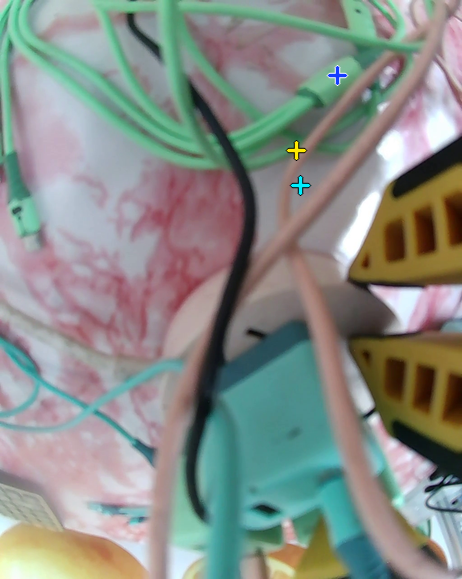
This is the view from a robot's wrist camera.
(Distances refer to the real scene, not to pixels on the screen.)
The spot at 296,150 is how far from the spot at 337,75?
3 centimetres.
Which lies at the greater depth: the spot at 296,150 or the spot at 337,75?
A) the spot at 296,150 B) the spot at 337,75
A
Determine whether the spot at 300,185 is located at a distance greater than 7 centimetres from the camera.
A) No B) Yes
B
